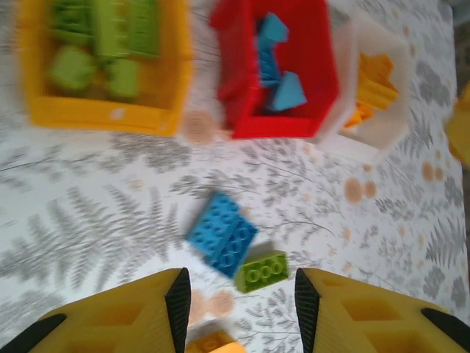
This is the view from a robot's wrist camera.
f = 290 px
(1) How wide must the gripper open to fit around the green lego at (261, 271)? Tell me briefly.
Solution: Roughly 1.4 inches.
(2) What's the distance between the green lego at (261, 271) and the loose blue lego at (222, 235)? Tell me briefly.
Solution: Straight line: 2.5 inches.
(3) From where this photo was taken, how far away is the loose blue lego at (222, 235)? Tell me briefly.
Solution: I'd estimate 11.8 inches.
